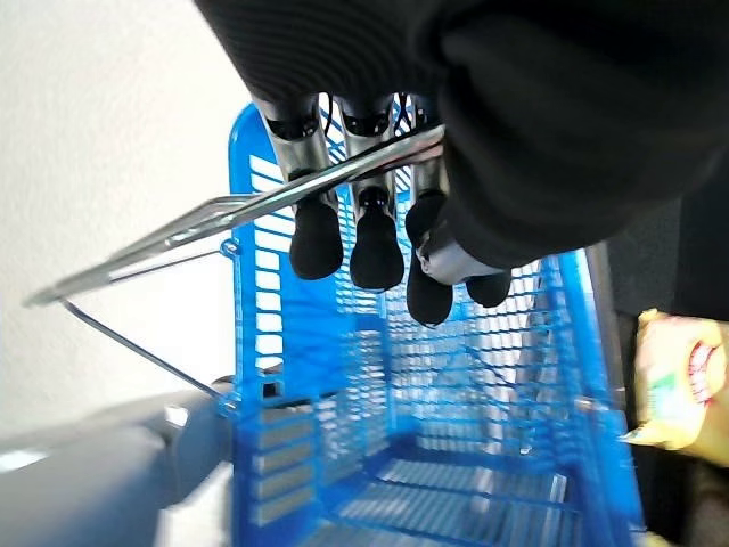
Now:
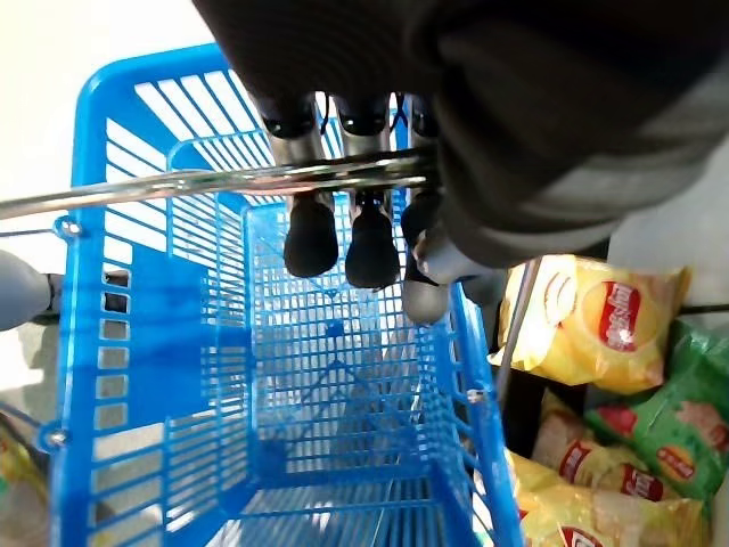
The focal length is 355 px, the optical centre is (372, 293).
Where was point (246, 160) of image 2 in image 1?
hidden
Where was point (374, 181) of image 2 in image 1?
moved
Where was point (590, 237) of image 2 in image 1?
on the gripper
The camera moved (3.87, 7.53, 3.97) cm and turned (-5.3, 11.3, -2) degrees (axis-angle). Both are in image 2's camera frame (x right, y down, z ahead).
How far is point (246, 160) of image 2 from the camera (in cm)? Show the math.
Match in image 1: hidden, so can't triangulate
Depth by eye ≈ 37.5 cm
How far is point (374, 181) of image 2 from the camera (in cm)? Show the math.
Match in image 1: it moved, so can't triangulate
Depth by eye ≈ 12.9 cm
